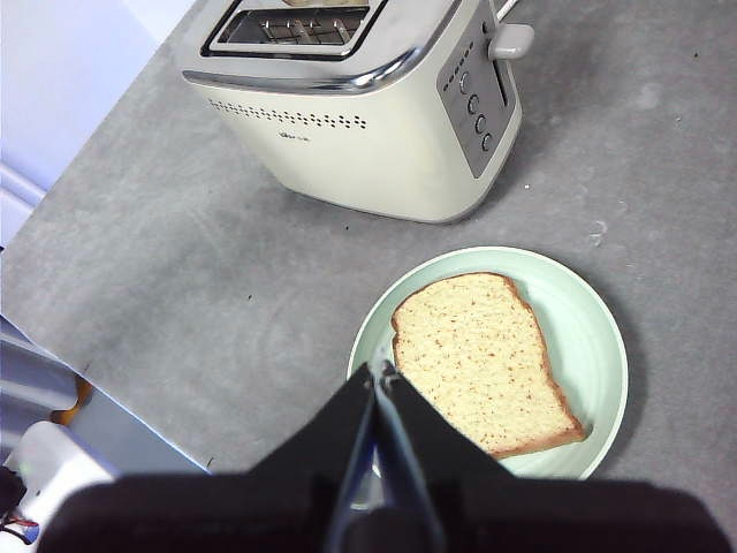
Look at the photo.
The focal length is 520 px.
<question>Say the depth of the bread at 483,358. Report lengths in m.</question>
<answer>Approximately 0.380m</answer>
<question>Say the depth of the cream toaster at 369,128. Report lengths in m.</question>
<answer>Approximately 0.364m</answer>
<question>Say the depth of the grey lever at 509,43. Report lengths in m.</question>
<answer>Approximately 0.371m</answer>
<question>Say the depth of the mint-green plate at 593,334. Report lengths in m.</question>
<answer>Approximately 0.368m</answer>
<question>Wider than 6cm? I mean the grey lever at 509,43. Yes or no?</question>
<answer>No</answer>
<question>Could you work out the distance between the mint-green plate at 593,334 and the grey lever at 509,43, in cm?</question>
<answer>Approximately 21.5cm</answer>
